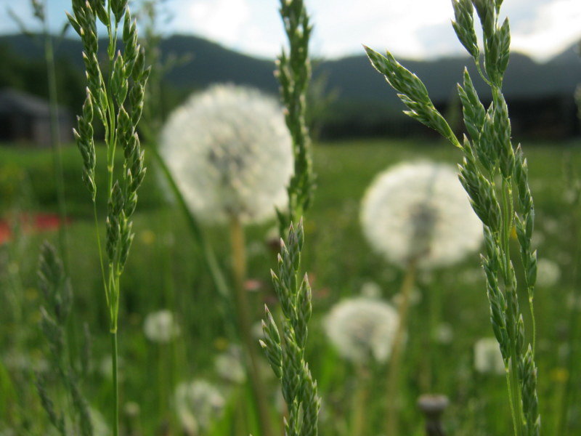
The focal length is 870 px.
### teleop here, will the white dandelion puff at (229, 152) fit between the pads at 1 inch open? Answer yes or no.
no

